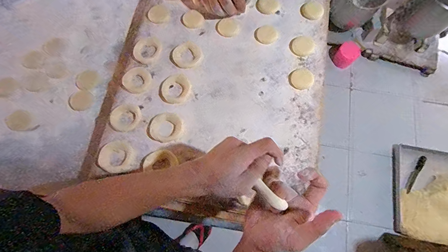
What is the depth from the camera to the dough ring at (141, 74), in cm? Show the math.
Edge pixels: (121, 80), (151, 80)
Physical size across the view ≈ 6.3 cm
Size in the image = 151 - 121 = 30 px
Focal length ≈ 250 px
Depth = focal length * physical size / size in the image = 250 * 6.3 / 30 = 52.5 cm
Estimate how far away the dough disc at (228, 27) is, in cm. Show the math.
Edge pixels: (215, 27), (239, 27)
Physical size across the view ≈ 5.5 cm
Size in the image = 239 - 215 = 24 px
Depth = focal length * physical size / size in the image = 250 * 5.5 / 24 = 57.3 cm
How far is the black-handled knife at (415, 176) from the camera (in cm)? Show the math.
Edge pixels: (425, 156), (406, 192)
Physical size across the view ≈ 23.1 cm
Size in the image = sqrt((425 - 406)^2 + (192 - 156)^2) = 41 px
Depth = focal length * physical size / size in the image = 250 * 23.1 / 41 = 140.9 cm
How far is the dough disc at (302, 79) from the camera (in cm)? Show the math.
Edge pixels: (288, 78), (314, 78)
Physical size across the view ≈ 5.5 cm
Size in the image = 314 - 288 = 26 px
Depth = focal length * physical size / size in the image = 250 * 5.5 / 26 = 52.9 cm
